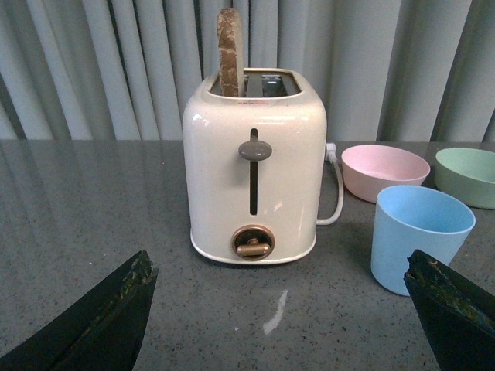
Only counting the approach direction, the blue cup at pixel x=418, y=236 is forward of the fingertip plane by 11 centimetres.
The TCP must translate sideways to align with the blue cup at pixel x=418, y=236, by 12 centimetres right.
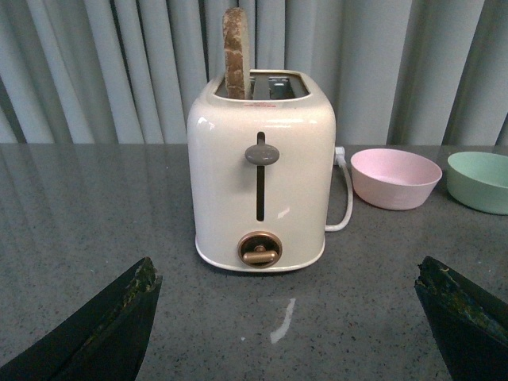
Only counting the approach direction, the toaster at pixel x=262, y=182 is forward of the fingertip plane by 14 centimetres.
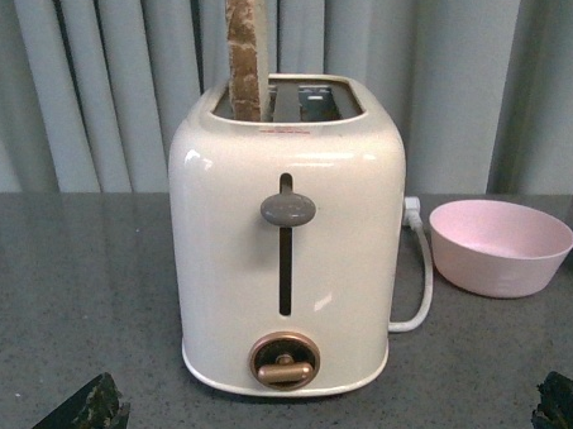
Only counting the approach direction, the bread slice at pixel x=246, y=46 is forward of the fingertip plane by 24 centimetres.
